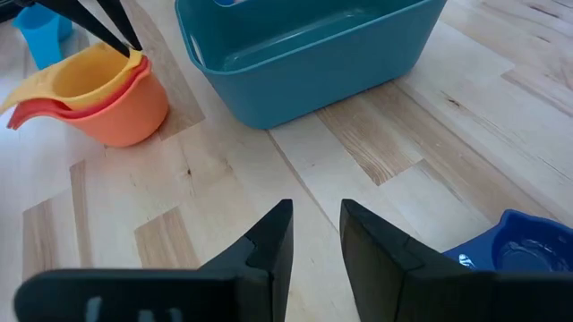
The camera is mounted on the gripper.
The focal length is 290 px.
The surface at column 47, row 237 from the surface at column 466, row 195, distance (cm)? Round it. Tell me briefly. Around 32 centimeters.
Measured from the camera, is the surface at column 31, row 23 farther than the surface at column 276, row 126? yes
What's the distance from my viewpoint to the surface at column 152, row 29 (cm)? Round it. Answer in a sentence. The surface at column 152, row 29 sits about 38 centimeters away.
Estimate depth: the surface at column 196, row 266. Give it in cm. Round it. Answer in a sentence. It's about 20 centimeters away.
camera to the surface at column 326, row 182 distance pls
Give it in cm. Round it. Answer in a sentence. It's roughly 22 centimeters from the lens.
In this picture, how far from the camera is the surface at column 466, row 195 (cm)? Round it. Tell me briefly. Roughly 20 centimeters.
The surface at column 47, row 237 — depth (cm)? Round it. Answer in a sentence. It's roughly 23 centimeters from the lens.
